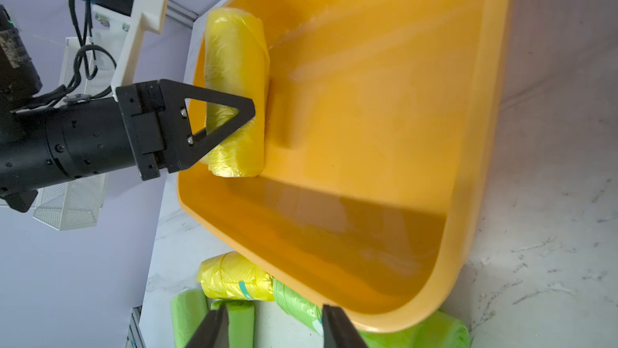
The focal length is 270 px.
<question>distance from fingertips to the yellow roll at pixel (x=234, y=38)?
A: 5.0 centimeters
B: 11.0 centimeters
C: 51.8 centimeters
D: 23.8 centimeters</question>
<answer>D</answer>
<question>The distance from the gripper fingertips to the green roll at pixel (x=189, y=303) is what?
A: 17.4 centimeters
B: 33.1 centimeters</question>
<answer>B</answer>
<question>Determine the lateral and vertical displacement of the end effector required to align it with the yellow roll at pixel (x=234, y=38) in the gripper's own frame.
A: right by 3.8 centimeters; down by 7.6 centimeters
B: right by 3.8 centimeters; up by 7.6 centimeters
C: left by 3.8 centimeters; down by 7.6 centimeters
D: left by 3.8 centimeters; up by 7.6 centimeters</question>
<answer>D</answer>
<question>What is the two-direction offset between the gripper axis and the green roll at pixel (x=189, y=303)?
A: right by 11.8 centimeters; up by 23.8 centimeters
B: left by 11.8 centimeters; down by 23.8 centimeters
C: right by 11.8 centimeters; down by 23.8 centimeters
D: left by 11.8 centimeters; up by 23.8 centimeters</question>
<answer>B</answer>
